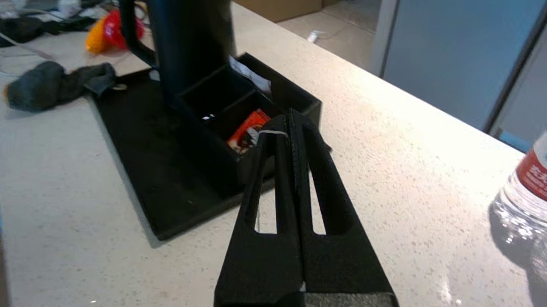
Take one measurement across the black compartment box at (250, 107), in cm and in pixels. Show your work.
Physical span ≈ 16.8 cm
Edge pixels: (191, 159), (285, 78)
Apparent span = √((285 - 191)² + (159 - 78)²) = 124 px
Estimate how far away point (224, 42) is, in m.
0.495
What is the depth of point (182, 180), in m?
0.436
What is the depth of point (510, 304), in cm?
30.3
